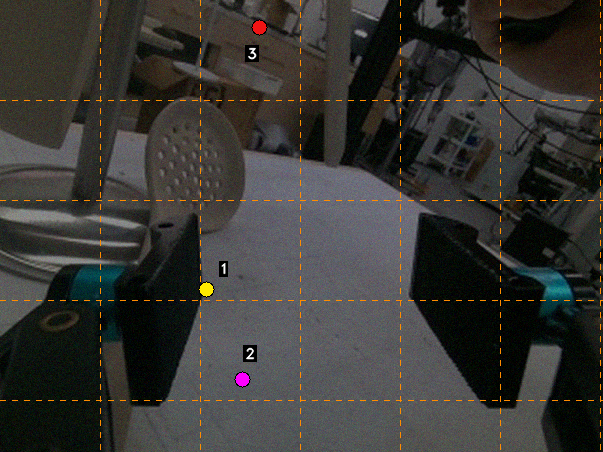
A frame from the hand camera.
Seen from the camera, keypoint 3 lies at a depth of 111.5 inches.
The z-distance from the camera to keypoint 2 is 7.9 inches.
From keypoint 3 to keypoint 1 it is 116.5 inches.
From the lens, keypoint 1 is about 10.0 inches away.
